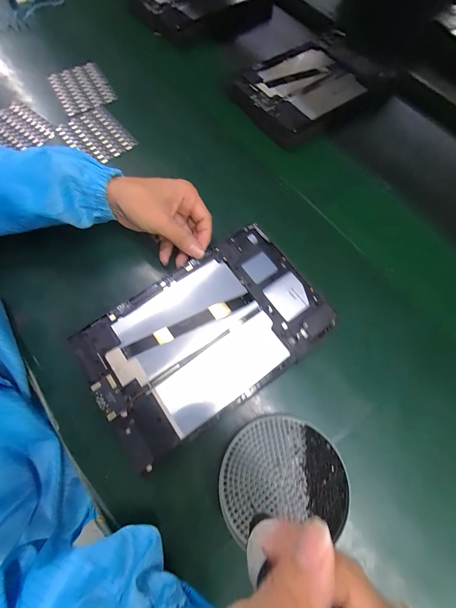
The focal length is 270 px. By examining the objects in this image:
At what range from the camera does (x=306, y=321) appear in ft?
0.904

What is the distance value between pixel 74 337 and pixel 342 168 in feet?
1.391

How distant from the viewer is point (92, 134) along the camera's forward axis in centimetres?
38.7

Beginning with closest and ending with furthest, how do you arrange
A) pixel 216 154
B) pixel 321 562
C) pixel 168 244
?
pixel 321 562 < pixel 168 244 < pixel 216 154

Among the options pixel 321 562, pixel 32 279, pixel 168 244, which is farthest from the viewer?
pixel 32 279

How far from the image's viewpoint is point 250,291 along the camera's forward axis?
11.31 inches

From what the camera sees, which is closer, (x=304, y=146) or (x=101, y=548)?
(x=101, y=548)

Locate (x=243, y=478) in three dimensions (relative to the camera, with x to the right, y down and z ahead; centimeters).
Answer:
(1.4, 16.2, 25.0)

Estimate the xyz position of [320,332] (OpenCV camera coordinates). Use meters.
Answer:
(0.094, 0.029, 0.272)

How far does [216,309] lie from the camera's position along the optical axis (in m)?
0.278

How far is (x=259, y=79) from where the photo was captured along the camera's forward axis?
40.2cm

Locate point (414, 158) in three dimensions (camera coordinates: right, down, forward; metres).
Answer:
(0.284, -0.222, 0.407)

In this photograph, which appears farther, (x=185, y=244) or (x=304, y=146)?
(x=304, y=146)

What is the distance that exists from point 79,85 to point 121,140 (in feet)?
0.439

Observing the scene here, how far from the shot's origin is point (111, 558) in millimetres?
205

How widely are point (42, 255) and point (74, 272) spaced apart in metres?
0.042

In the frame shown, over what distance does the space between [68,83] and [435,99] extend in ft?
2.018

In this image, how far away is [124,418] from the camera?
24.5 centimetres

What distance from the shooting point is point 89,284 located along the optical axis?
14.14 inches

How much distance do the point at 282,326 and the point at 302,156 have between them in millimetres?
269

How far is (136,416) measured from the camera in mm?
246

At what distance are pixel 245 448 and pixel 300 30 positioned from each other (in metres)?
0.698
